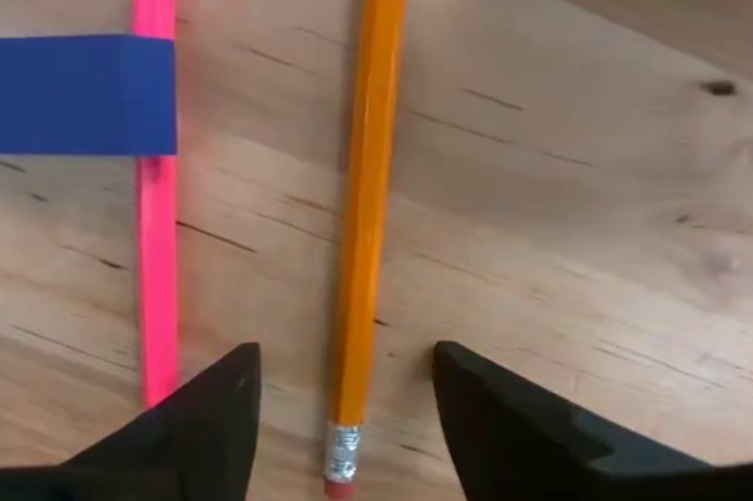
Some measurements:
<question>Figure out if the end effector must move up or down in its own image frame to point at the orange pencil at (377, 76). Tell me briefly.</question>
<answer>Up.</answer>
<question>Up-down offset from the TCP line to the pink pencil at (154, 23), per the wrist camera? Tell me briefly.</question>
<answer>Just 6.7 centimetres up.</answer>
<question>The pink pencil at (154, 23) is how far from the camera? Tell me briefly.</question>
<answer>8.7 centimetres from the camera.</answer>
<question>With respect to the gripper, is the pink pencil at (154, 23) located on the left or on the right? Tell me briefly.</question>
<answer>For the pink pencil at (154, 23), it's left.</answer>
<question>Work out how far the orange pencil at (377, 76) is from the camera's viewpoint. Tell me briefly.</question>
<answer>Approximately 9.0 centimetres.</answer>
